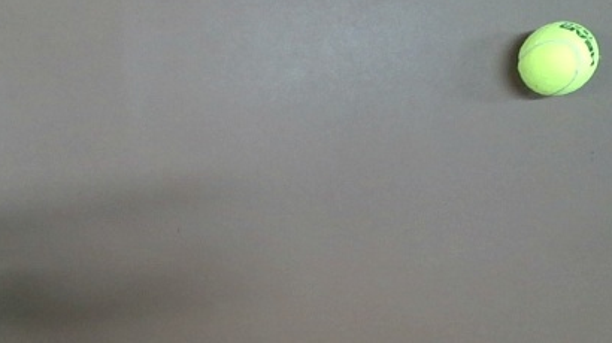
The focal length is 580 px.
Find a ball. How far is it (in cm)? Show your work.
Pixel: (557, 63)
Edges: (559, 23), (559, 94)
Size in the image = 94 - 23 = 71 px
Actual size ~ 6.4 cm
Depth = focal length * actual size / size in the image = 580 * 6.4 / 71 = 52.3 cm
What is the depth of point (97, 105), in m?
0.573
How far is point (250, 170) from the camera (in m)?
0.588
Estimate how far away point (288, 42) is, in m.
0.561
